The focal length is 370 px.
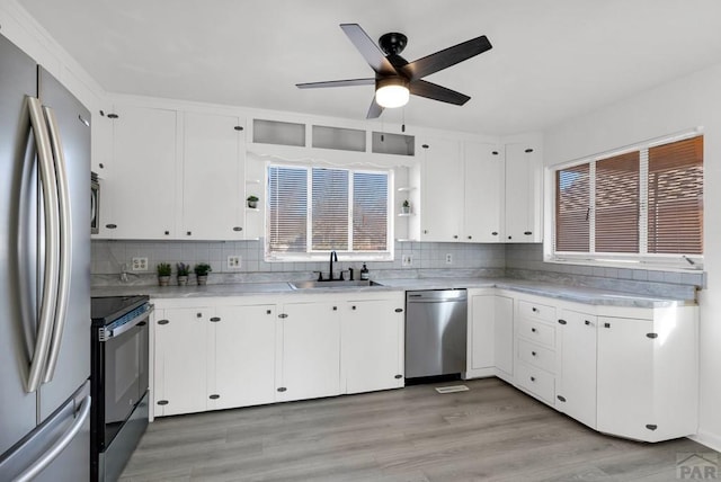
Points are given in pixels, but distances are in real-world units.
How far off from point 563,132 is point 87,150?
381cm

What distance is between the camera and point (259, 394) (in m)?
2.94

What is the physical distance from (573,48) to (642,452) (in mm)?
2587

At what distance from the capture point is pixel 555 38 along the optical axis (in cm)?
214

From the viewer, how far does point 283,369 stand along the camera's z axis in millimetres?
2994

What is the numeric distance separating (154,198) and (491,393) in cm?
332

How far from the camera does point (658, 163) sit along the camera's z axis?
2.86 meters

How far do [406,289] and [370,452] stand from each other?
137cm

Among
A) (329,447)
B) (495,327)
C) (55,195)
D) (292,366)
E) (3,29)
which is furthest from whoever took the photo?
(495,327)

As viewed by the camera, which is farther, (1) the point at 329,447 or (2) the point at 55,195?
(1) the point at 329,447

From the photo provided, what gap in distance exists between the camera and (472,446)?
243 cm

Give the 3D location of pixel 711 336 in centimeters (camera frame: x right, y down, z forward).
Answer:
(233, 63, 246)

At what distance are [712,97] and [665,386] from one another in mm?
1945

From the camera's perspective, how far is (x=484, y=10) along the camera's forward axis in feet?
6.19

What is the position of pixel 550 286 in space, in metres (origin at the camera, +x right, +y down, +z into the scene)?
(1.74, 0.42, 3.38)

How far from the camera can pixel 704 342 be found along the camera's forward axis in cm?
249

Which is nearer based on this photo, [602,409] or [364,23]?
[364,23]

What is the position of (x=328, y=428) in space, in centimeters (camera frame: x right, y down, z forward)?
(-23, 135, 265)

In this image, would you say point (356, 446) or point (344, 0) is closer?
point (344, 0)

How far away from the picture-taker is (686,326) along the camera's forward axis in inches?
98.2

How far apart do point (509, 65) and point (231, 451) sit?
3.12 m

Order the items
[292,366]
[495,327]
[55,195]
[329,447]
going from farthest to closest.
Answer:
[495,327] → [292,366] → [329,447] → [55,195]

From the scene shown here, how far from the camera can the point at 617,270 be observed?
3.12 m
